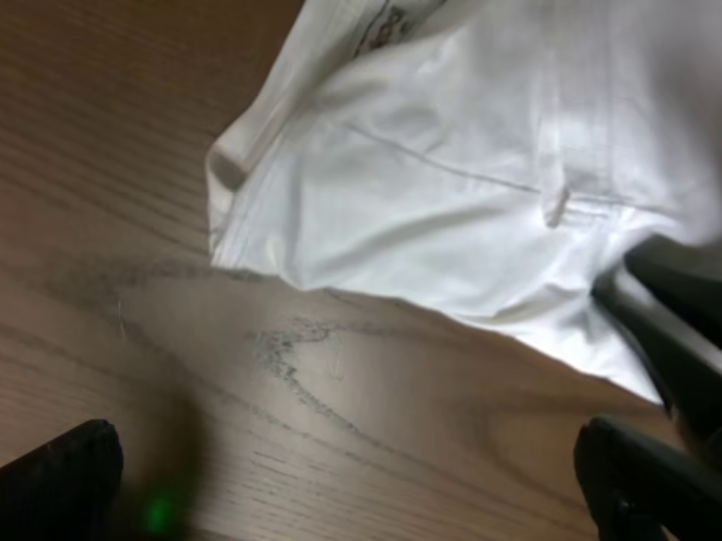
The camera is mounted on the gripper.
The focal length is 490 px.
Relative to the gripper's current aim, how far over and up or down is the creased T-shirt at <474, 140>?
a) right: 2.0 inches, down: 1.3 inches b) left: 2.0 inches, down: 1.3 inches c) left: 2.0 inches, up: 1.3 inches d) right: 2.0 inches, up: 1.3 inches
d) right: 2.0 inches, up: 1.3 inches
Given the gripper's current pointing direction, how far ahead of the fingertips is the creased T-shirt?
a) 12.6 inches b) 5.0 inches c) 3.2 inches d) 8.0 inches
b) 5.0 inches
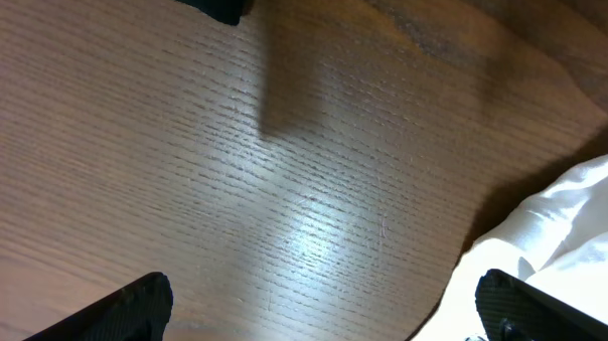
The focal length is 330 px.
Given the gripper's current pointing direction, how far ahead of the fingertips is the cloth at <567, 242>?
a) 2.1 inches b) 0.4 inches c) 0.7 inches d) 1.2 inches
a) 2.1 inches
